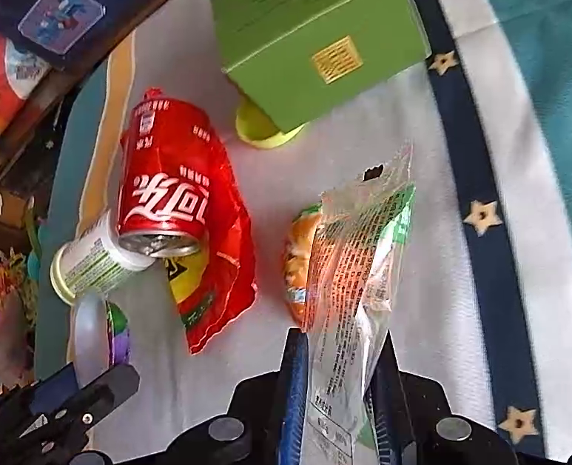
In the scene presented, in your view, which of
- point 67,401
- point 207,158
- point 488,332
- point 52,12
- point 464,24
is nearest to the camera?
point 488,332

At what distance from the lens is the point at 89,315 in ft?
0.805

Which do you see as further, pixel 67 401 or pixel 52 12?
pixel 52 12

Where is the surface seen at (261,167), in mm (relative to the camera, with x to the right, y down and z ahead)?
(-16, -41, 286)

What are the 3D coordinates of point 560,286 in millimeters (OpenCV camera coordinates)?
(109, 22, 157)

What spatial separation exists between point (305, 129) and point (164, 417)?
20.7 centimetres

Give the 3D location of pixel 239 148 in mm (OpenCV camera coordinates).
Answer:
(-32, -57, 305)

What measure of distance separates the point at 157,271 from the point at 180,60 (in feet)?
0.681

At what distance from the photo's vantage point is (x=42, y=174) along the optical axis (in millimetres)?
956

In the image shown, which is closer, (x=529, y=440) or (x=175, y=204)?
(x=529, y=440)

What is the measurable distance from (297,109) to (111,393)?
0.599 feet

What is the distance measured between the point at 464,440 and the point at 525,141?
0.155 m

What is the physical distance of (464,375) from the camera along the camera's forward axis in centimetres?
17.2

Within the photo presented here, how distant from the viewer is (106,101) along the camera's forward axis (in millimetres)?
495

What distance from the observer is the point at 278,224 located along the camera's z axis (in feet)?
0.862

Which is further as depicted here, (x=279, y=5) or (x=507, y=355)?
(x=279, y=5)

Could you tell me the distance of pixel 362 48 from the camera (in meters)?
0.215

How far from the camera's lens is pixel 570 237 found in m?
0.159

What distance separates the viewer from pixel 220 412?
250mm

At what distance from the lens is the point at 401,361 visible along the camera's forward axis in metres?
0.192

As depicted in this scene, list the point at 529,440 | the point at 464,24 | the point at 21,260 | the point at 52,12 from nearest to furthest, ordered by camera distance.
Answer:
1. the point at 529,440
2. the point at 464,24
3. the point at 52,12
4. the point at 21,260

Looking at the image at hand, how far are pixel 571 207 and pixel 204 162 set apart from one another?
0.216m

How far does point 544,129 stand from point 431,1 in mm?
115
